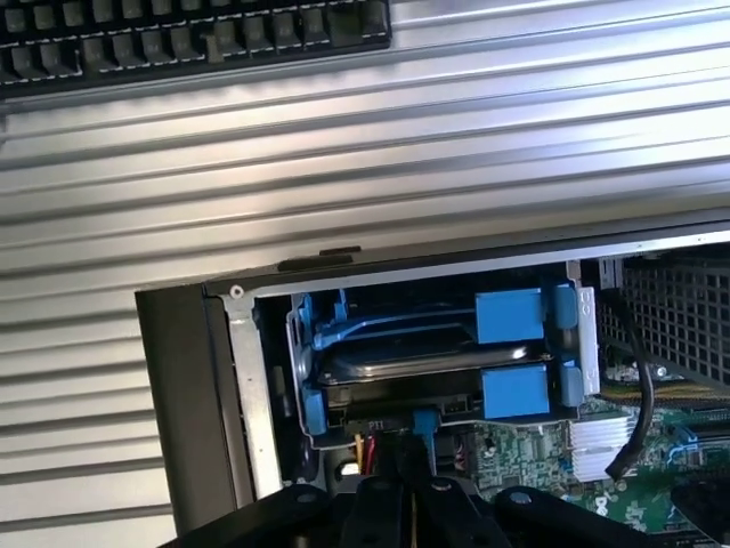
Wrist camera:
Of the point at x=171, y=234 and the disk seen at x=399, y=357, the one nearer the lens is the disk seen at x=399, y=357.
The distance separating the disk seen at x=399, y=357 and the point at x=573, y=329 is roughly 7.3 centimeters.
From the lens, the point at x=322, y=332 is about 20.4 centimeters away.
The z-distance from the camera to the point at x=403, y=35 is 32.5 centimeters.
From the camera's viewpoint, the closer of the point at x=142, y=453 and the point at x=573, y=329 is the point at x=573, y=329.
